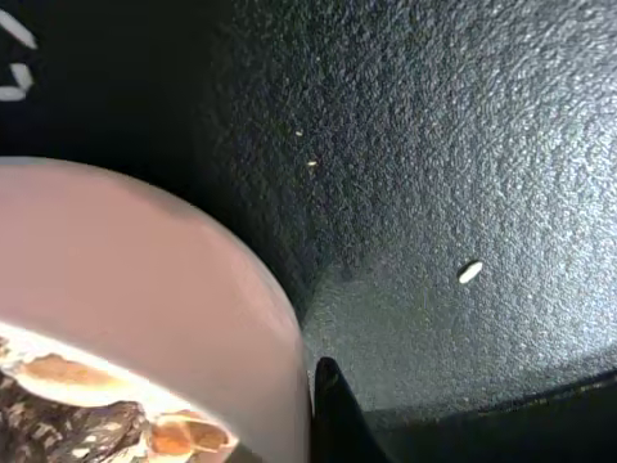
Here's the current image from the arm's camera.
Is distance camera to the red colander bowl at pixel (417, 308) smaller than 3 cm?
No red colander bowl in view.
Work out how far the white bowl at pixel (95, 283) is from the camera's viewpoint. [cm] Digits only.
5.9
